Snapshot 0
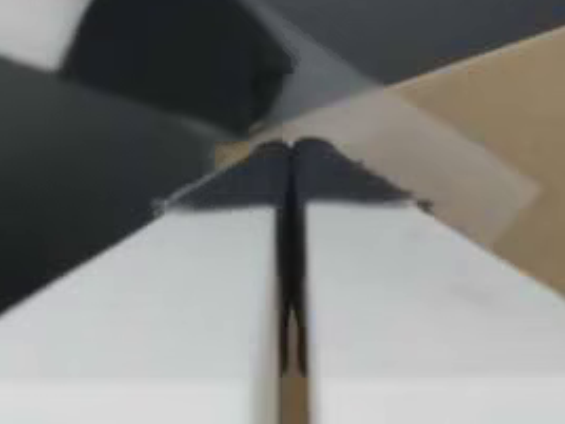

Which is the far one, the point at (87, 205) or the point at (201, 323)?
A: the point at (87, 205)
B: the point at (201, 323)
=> A
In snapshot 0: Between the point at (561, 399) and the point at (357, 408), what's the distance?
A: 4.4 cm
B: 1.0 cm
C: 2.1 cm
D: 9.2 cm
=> B
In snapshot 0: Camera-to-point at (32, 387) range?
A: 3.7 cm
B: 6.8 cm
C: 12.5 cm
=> B
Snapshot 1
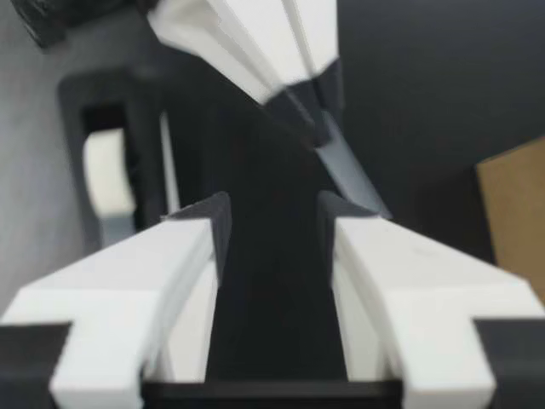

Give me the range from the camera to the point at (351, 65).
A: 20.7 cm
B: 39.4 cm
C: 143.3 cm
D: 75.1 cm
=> B
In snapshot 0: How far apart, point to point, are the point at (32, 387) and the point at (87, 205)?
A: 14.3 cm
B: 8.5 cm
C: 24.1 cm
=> C
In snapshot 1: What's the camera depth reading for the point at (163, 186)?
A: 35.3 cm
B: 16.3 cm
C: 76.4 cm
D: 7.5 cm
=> A
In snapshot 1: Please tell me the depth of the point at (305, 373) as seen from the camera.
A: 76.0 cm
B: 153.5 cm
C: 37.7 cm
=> C
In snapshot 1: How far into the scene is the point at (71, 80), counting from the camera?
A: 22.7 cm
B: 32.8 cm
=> B
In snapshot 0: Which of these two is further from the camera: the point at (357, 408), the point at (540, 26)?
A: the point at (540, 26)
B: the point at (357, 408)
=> A
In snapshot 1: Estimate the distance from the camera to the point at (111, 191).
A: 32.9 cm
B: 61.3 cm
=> A
